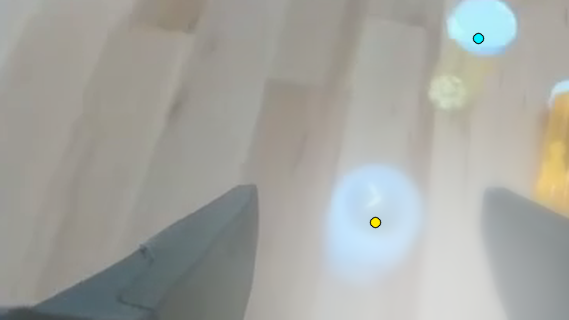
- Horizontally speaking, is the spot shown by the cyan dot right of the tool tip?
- Yes
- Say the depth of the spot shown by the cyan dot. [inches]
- The spot shown by the cyan dot is at a depth of 8.1 inches.
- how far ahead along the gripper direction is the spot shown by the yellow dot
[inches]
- Along the gripper's pointing direction, the spot shown by the yellow dot lies ahead of the fingertips by 2.1 inches.
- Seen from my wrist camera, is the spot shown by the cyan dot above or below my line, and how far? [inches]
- The vertical component of the spot shown by the cyan dot's offset from the gripper axis, in the wrist image, is 0.7 inches up.
